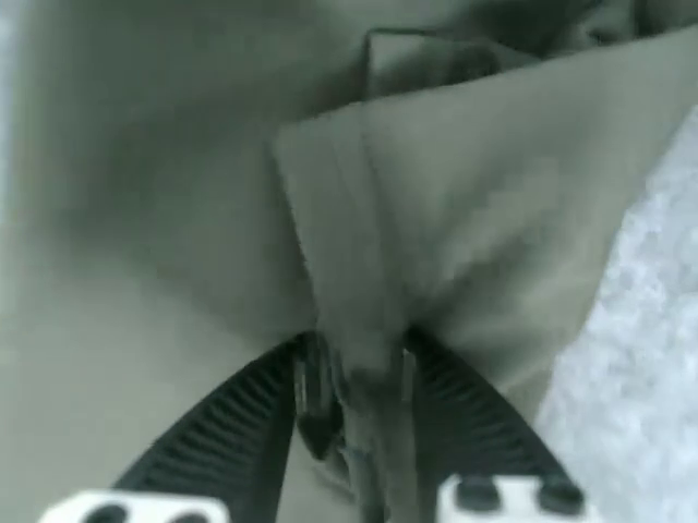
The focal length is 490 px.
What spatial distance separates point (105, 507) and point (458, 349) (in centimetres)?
8.5

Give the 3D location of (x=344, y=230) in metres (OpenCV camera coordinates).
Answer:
(-0.001, -0.008, 0.118)

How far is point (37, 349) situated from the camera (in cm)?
14.0

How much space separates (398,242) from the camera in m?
0.12

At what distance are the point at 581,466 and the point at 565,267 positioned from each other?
0.07 meters

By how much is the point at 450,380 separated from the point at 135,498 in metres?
0.07

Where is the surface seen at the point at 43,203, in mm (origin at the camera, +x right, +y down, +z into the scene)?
(-78, -15, 127)

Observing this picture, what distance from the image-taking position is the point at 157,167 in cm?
12.3

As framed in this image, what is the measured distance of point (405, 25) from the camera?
108 millimetres

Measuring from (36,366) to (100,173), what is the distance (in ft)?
0.20

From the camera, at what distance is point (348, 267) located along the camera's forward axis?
0.12m

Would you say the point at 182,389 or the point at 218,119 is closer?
the point at 218,119

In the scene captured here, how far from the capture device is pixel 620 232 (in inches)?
4.78

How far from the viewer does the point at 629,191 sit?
0.12 m

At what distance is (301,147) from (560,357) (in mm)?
88

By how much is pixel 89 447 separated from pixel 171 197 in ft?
0.28

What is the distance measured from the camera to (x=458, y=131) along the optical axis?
0.11 metres

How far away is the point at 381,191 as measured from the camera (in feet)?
0.38

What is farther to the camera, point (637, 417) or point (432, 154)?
point (637, 417)

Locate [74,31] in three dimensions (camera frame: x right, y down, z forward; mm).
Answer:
(-63, -53, 114)

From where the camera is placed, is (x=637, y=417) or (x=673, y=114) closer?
(x=673, y=114)
